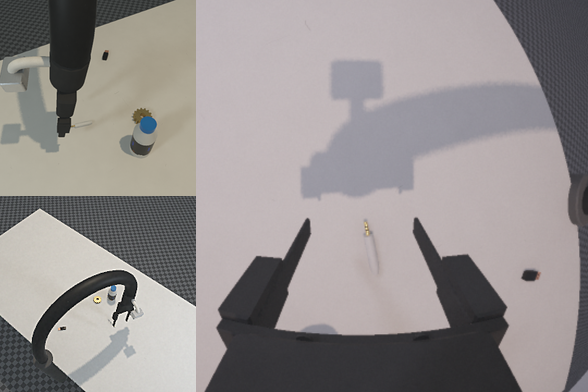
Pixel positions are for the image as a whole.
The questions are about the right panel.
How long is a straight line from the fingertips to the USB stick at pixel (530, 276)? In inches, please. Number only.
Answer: 11.2
